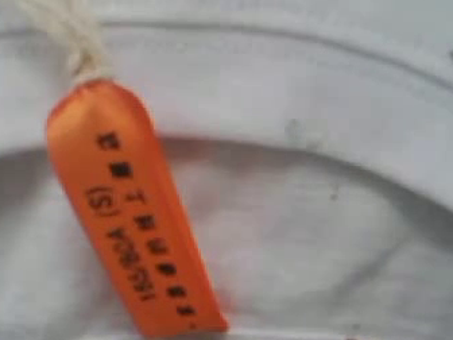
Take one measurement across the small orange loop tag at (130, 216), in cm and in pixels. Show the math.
Physical size: about 1.5 cm
Edge pixels: (87, 233), (179, 197)
Apparent size = sqrt((179 - 87)^2 + (233 - 197)^2) = 99 px
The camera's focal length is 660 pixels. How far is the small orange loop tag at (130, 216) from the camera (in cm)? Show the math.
Depth = focal length * physical size / apparent size = 660 * 1.5 / 99 = 10.0 cm
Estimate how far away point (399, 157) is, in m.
0.108
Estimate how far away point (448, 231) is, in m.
0.113
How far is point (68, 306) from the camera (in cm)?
11.9
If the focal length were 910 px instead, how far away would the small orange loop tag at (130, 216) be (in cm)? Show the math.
Depth = focal length * physical size / apparent size = 910 * 1.5 / 99 = 13.8 cm
